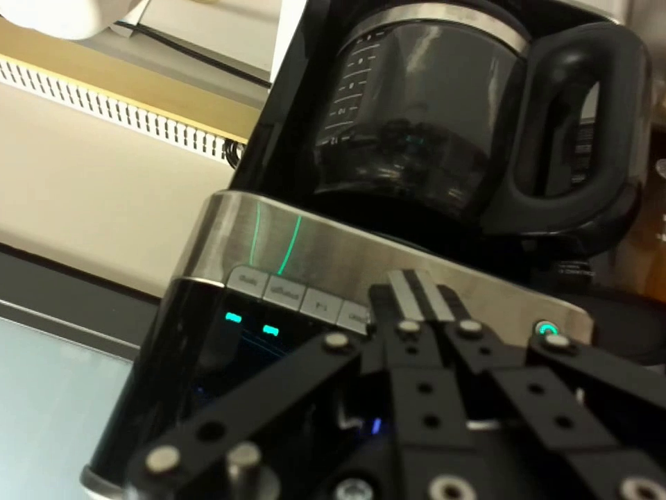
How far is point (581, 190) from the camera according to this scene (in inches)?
9.46

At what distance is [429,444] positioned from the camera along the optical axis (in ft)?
0.269

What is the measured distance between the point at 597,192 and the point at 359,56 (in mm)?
159

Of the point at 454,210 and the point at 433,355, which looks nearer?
the point at 433,355

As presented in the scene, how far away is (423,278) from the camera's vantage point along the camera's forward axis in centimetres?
16.7

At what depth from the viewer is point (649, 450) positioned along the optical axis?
4.25 inches

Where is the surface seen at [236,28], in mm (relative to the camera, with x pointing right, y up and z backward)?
(-124, 284, -647)

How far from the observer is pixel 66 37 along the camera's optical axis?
0.384 meters

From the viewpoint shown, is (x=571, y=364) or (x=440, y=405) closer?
(x=440, y=405)

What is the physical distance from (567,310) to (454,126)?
114mm

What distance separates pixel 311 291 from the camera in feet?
0.696

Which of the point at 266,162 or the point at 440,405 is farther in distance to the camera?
the point at 266,162

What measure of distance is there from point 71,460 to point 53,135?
0.409 m

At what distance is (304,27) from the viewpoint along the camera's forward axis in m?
0.346

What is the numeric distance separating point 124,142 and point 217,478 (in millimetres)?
676

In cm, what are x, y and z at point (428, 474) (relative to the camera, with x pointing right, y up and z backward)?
(1.4, -3.3, -7.4)

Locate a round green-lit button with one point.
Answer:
(547, 326)

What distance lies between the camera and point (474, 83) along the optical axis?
28.8 centimetres
